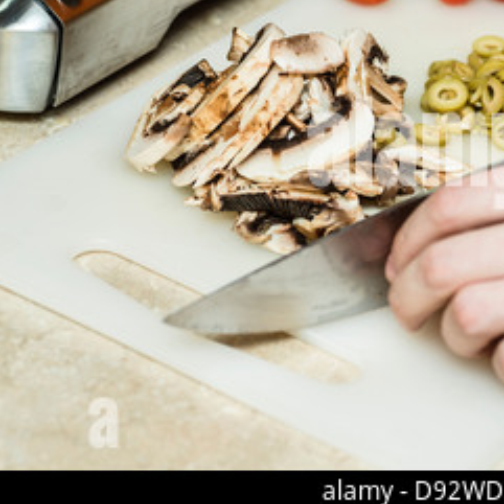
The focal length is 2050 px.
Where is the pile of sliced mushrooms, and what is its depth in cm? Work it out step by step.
Position in the image: (289, 136)
Edge pixels: (134, 132), (465, 166)
Apparent size = √((465 - 134)² + (166 - 132)²) = 333 px
Actual size ≈ 12.7 cm
Depth = focal length · actual size / apparent size = 2050 · 12.7 / 333 = 78.2 cm
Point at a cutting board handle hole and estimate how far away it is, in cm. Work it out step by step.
Position in the image: (182, 295)
Edge pixels: (76, 256), (352, 381)
Apparent size = √((352 - 76)² + (381 - 256)²) = 303 px
Actual size ≈ 11.2 cm
Depth = focal length · actual size / apparent size = 2050 · 11.2 / 303 = 75.8 cm
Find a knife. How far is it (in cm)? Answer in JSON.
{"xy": [367, 241], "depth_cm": 72.7}
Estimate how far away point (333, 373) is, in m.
0.729
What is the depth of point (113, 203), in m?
0.792
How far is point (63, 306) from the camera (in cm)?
74.2
